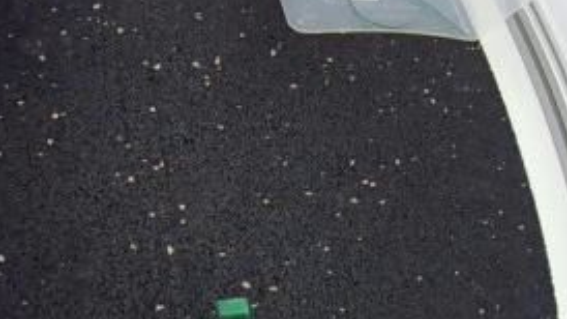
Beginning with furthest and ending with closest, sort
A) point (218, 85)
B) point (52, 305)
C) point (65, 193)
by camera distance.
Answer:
point (218, 85), point (65, 193), point (52, 305)

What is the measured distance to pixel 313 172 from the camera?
371 mm

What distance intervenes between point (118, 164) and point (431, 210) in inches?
10.14

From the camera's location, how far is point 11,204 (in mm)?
298

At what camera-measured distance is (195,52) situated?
38.3 cm

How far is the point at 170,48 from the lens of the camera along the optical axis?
379 millimetres

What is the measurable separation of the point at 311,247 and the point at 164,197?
11.5 centimetres

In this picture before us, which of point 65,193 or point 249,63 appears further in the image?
point 249,63

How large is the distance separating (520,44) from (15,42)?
21.81 inches

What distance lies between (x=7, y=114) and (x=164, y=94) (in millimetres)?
127

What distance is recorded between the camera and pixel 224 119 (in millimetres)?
367

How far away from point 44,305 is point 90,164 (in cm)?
10.8

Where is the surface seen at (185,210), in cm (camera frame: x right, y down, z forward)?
(-7.1, 3.6, 33.2)

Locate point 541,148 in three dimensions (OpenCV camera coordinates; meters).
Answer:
(0.293, -0.019, 0.478)

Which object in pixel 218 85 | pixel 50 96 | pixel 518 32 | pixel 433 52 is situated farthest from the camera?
pixel 518 32

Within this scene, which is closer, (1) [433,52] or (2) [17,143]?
(2) [17,143]

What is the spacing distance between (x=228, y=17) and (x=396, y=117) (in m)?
0.17

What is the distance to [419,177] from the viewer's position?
39.8 centimetres

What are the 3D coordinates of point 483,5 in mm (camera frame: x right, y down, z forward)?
(192, -150, 407)

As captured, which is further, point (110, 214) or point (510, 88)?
point (510, 88)

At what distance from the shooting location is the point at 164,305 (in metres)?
0.30

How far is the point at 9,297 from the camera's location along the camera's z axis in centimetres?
27.4

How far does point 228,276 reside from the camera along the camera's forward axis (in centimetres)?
32.3
